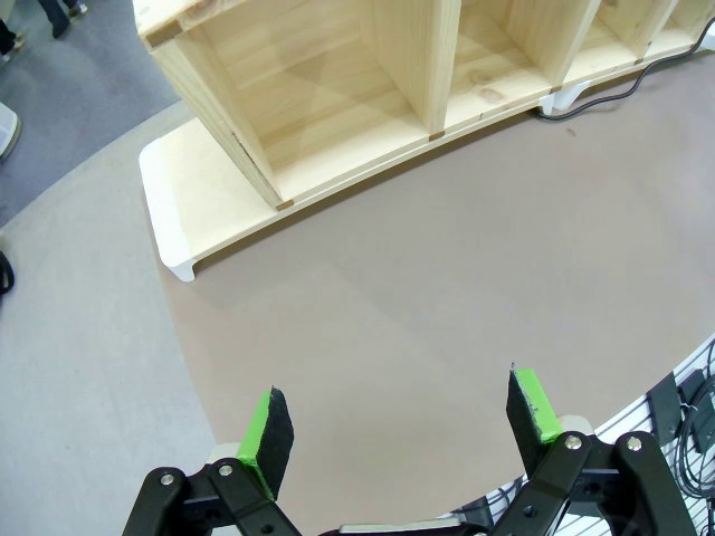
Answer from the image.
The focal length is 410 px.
the spot at <280, 55> range from camera:
17.8 inches
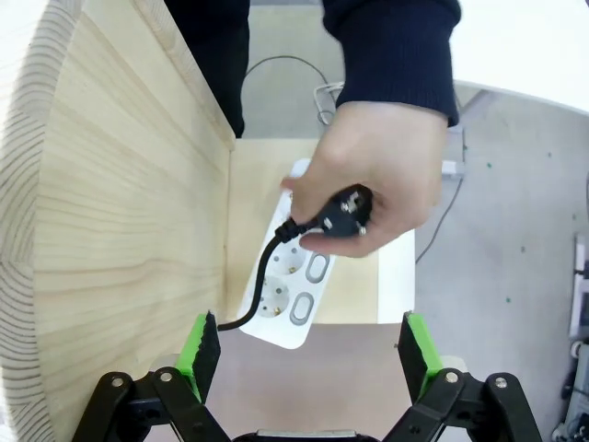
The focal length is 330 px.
the spot at <578, 294> range from camera:
47.6 inches
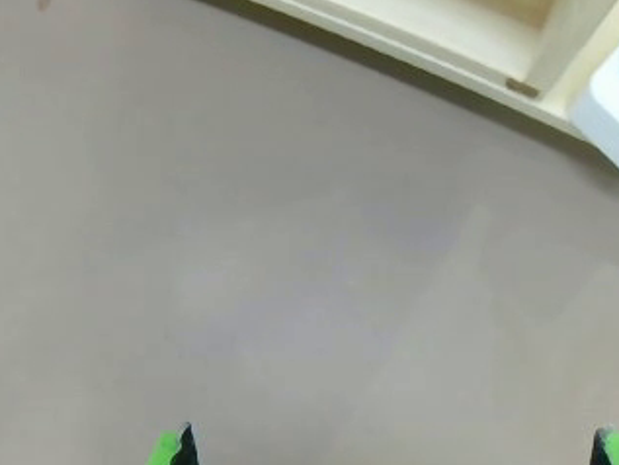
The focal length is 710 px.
the spot at <477, 335> range from camera:
17.7 inches
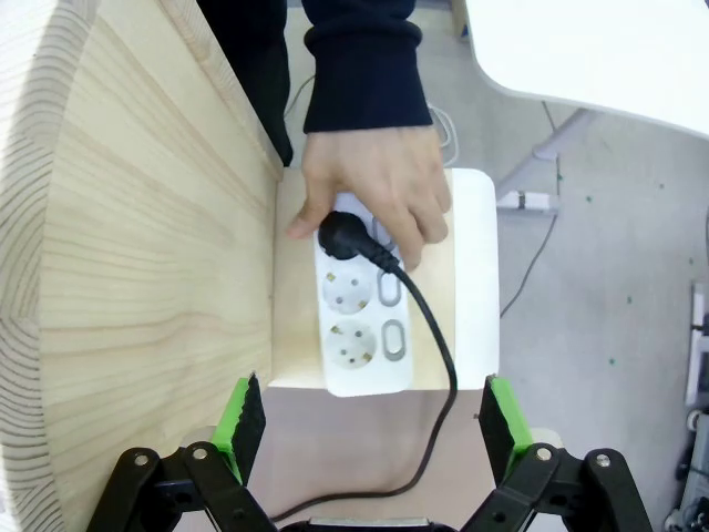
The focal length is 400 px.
the spot at <64, 69> range from camera:
3.1 inches
